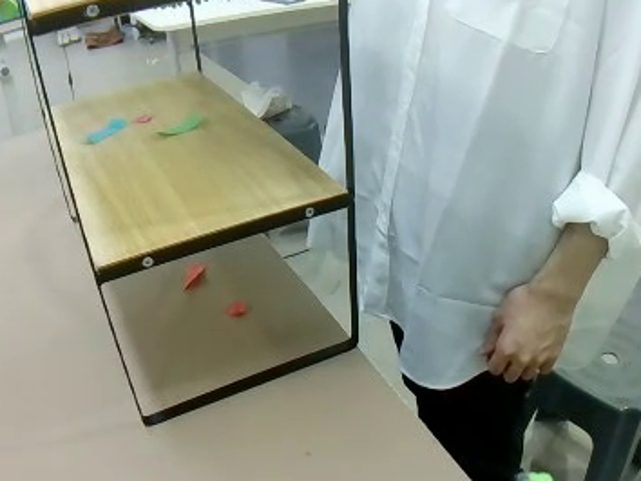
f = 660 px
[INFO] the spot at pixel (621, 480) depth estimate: 45.6in.
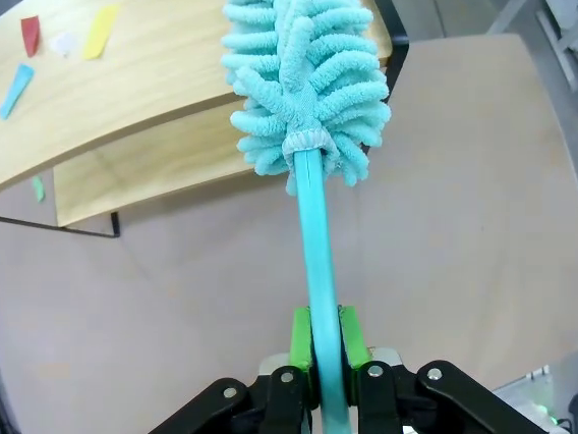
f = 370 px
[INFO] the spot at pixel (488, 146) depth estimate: 21.2in.
